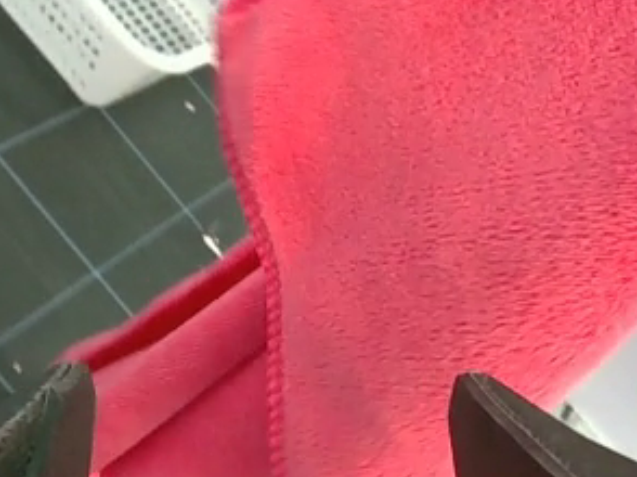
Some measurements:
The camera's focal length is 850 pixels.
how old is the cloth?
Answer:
Can't tell from a photo.
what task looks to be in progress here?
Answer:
It looks like the gripper is handling a cloth, maybe to fold or move it.
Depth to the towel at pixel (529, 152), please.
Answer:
0.188 m.
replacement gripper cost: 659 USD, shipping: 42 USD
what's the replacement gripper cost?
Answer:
659 USD
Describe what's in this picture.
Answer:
A pinkish-red cloth fills much of a close-up view over a dark surface with a light grid, with part of a white perforated container at the top left and dark gripper tips at the bottom corners.
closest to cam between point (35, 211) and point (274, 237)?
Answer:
Point (274, 237).
